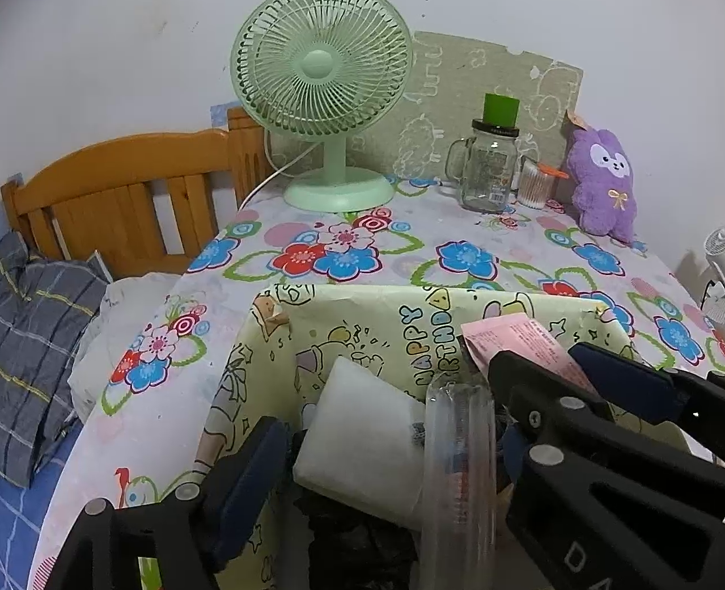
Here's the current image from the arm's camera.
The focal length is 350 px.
1. From the camera, how far is the spot at x=249, y=167?
A) 60 centimeters
B) 33 centimeters
A
2. Which is farther away in this picture, the spot at x=235, y=348 or the spot at x=299, y=321?
A) the spot at x=235, y=348
B) the spot at x=299, y=321
B
3. Tell me which of the spot at x=584, y=383 and the spot at x=403, y=218 is more distant from the lens.
A) the spot at x=584, y=383
B) the spot at x=403, y=218
B
4. Give the depth of the spot at x=593, y=104 relative to the camera.
A) 395 centimeters
B) 197 centimeters
C) 49 centimeters
D) 98 centimeters
C
5. From the camera, how far is the spot at x=319, y=332?
A) 18 centimeters
B) 35 centimeters
A
6. Estimate how far the spot at x=249, y=167 lies from the spot at x=299, y=321 in the physical scene.
A) 53 centimeters
B) 34 centimeters
C) 83 centimeters
D) 129 centimeters
A
